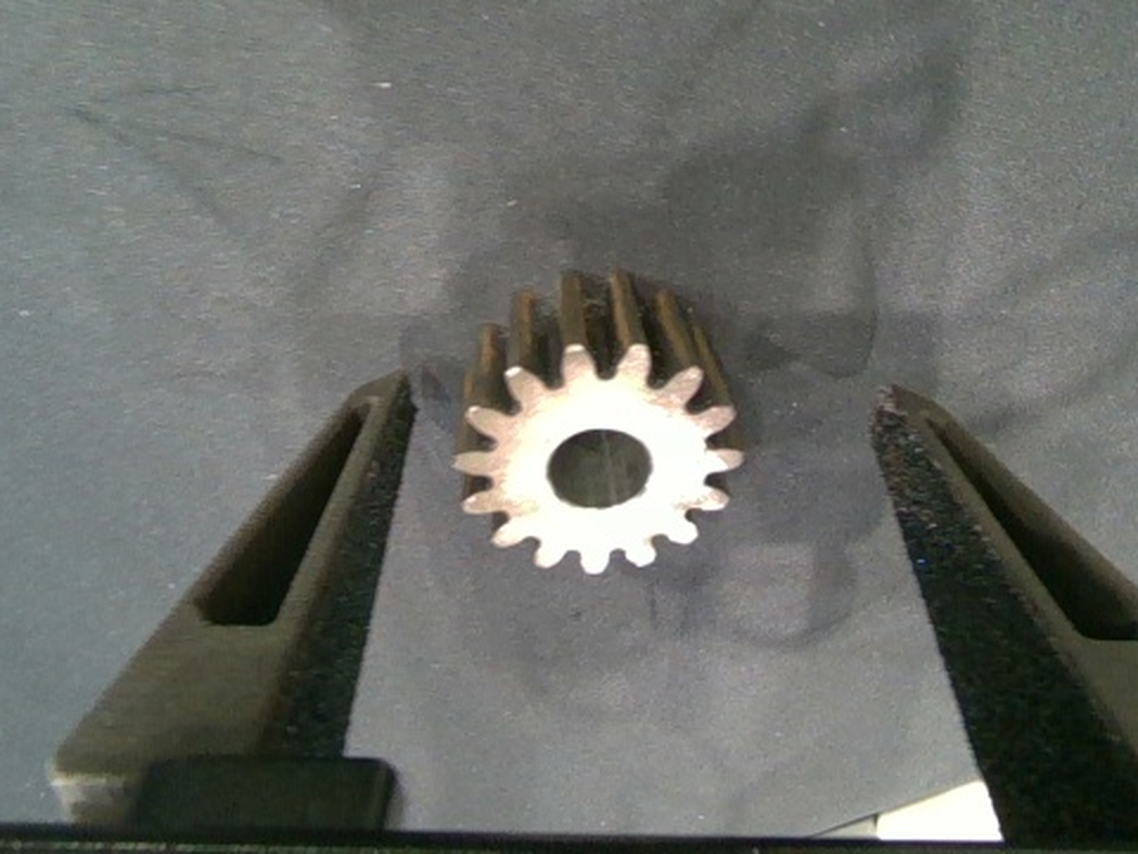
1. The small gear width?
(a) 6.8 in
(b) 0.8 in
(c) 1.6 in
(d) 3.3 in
(c)
